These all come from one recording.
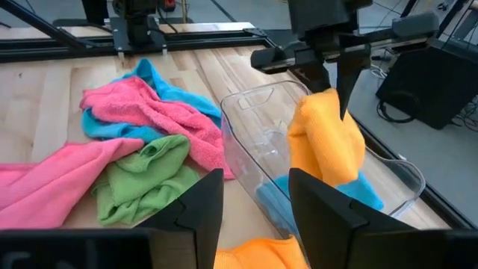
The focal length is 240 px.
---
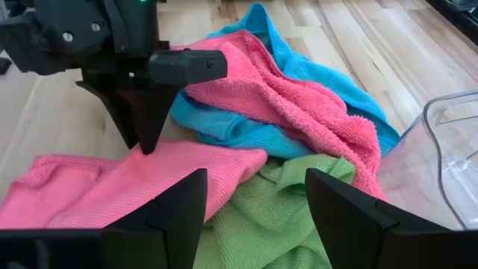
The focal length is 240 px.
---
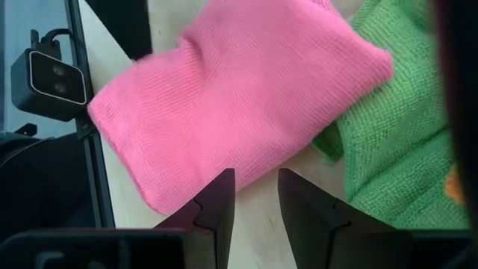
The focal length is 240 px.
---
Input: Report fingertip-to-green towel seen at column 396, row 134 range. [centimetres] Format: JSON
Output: {"value_cm": 6.3}
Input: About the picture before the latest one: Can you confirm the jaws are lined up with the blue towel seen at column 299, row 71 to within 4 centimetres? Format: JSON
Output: {"value": false}
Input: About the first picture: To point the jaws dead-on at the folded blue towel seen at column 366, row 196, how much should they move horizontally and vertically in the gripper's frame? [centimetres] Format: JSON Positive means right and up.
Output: {"right_cm": 17.5, "up_cm": -14.6}
